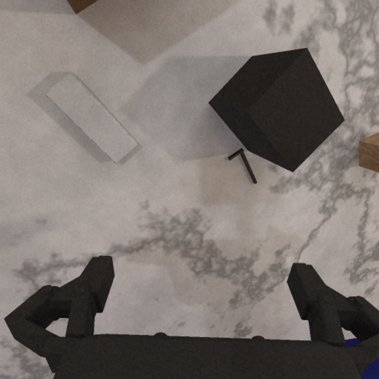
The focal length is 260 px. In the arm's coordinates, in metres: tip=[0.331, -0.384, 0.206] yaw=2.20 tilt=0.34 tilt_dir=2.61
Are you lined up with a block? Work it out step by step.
Block: at (91, 117)
Going straight down, the gripper lands at: (160, 191)
Gap right in the image ~ -0.052 m
Gap up in the image ~ 0.068 m
Image right, in the arm's axes = (cos(yaw), sin(yaw)) = (cos(2.20), sin(2.20)) = (-0.589, 0.808)
Image up, in the arm's axes = (-sin(yaw), cos(yaw)) = (-0.808, -0.589)
Move = gap right * image right + gap up * image up = -0.052 * (-0.589, 0.808) + 0.068 * (-0.808, -0.589) = (-0.024, -0.082) m
Goal = tip + move = (0.331, -0.384) + (-0.024, -0.082) = (0.307, -0.466) m
Length of the move = sqrt((-0.024)**2 + (-0.082)**2) = 0.085 m
Lined up (within 0.02 m)? 0.085 >= 0.02, so no
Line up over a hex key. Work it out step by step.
Hex key: at (245, 163)
Going straight down, the gripper lands at: (160, 191)
Gap right in the image ~ 0.084 m
Gap up in the image ~ 0.023 m
Image right, in the arm's axes = (cos(yaw), sin(yaw)) = (cos(2.20), sin(2.20)) = (-0.589, 0.808)
Image up, in the arm's axes = (-sin(yaw), cos(yaw)) = (-0.808, -0.589)
Move = gap right * image right + gap up * image up = 0.084 * (-0.589, 0.808) + 0.023 * (-0.808, -0.589) = (-0.068, 0.054) m
Goal = tip + move = (0.331, -0.384) + (-0.068, 0.054) = (0.263, -0.330) m
Length of the move = sqrt((-0.068)**2 + 0.054**2) = 0.087 m
Lined up to begin with (within 0.02 m)? 0.087 >= 0.02, so no
